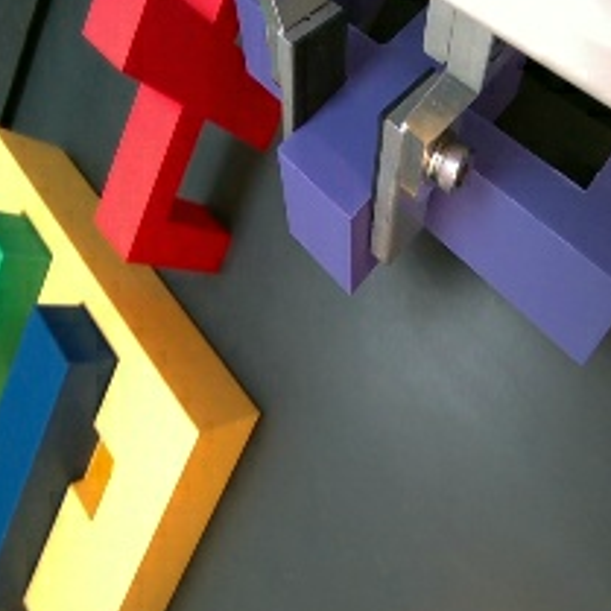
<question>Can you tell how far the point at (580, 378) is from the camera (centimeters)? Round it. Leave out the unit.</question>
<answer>19</answer>
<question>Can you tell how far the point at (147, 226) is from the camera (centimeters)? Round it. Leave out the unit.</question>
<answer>22</answer>
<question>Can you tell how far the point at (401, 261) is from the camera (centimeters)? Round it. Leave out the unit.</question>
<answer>23</answer>
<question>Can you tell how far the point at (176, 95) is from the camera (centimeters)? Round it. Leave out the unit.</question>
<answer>20</answer>
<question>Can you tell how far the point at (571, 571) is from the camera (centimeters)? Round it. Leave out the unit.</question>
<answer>19</answer>
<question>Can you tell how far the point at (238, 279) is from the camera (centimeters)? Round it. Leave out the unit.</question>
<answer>27</answer>
